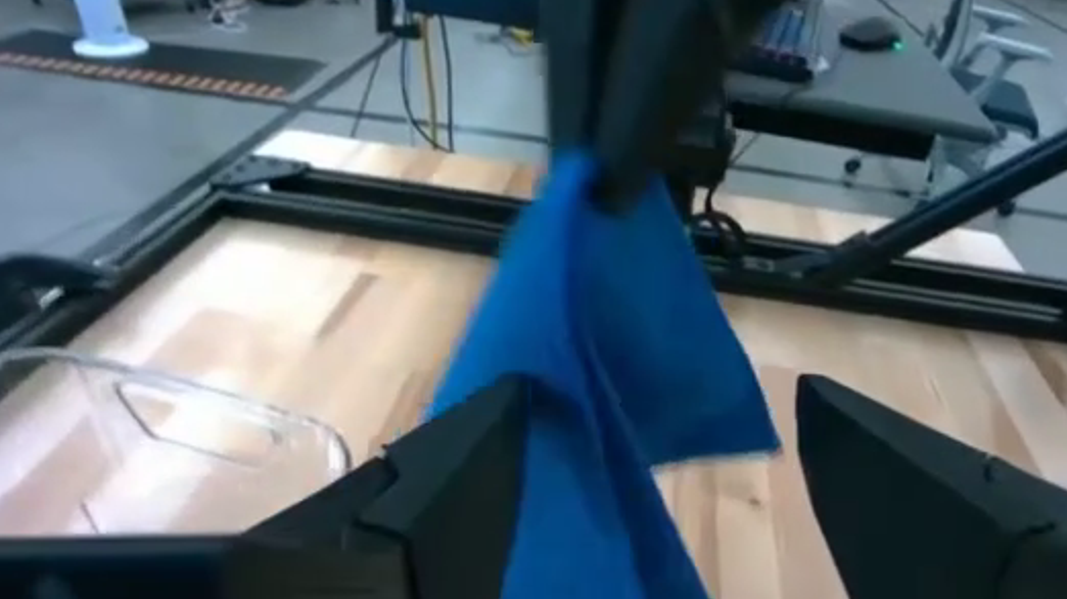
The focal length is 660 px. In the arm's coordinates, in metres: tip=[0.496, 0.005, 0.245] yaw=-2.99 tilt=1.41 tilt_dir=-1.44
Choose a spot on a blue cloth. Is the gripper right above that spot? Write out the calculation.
Blue cloth: pixel (599, 317)
Going straight down, the gripper lands at: (656, 438)
Gap right in the image ≈ -0.013 m
Gap up in the image ≈ 0.010 m
Image right, in the arm's axes = (cos(yaw), sin(yaw)) = (cos(-2.99), sin(-2.99)) = (-0.989, -0.151)
Image up, in the arm's axes = (-sin(yaw), cos(yaw)) = (0.151, -0.989)
Move = gap right · image right + gap up · image up = -0.013 · (-0.989, -0.151) + 0.010 · (0.151, -0.989) = (0.014, -0.008) m
Goal = tip + move = (0.496, 0.005) + (0.014, -0.008) = (0.510, -0.003) m
Distance to move = √(0.014² + (-0.008)²) = 0.016 m
Lined up (within 0.02 m)? 0.016 < 0.02, so yes
